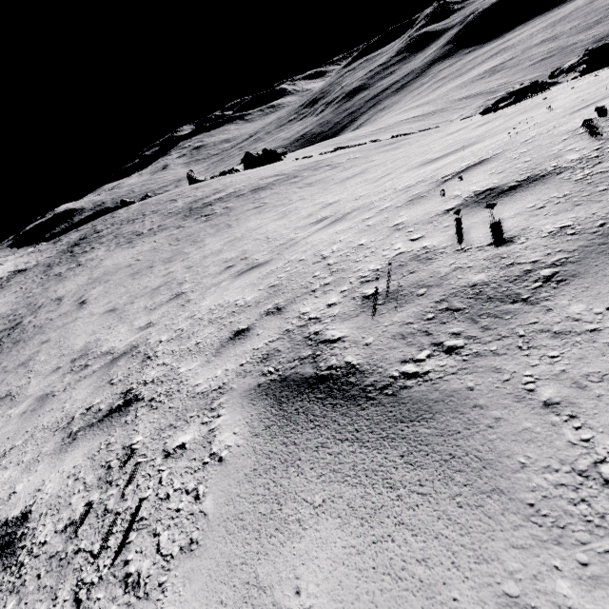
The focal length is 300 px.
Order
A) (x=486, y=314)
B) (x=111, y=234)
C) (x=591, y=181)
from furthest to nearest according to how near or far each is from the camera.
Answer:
(x=111, y=234), (x=591, y=181), (x=486, y=314)

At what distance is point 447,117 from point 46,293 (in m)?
47.0

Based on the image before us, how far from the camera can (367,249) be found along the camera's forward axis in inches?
107

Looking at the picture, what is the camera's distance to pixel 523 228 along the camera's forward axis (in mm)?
1687

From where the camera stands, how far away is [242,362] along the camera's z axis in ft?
7.41

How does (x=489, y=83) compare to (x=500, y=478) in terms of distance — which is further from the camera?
(x=489, y=83)

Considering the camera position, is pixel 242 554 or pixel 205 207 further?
pixel 205 207

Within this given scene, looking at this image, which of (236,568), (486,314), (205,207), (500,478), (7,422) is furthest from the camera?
(205,207)

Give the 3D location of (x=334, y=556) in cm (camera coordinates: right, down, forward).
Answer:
(9, 74, 89)

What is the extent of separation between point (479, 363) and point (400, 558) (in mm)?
695

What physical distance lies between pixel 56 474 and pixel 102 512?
1.17 meters

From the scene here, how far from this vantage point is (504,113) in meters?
6.45

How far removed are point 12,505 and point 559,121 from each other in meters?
5.80

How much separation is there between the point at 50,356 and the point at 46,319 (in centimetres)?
689

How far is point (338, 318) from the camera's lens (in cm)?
201

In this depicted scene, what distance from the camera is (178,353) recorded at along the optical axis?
3285mm

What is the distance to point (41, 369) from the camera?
687cm

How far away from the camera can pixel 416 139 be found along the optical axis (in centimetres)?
1376

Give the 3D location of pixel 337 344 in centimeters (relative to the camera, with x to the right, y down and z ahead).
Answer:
(19, 23, 176)

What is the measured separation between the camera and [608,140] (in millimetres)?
1961

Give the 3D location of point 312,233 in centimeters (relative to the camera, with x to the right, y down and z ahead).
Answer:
(14, -122, 523)

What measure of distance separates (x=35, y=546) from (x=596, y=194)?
368 cm
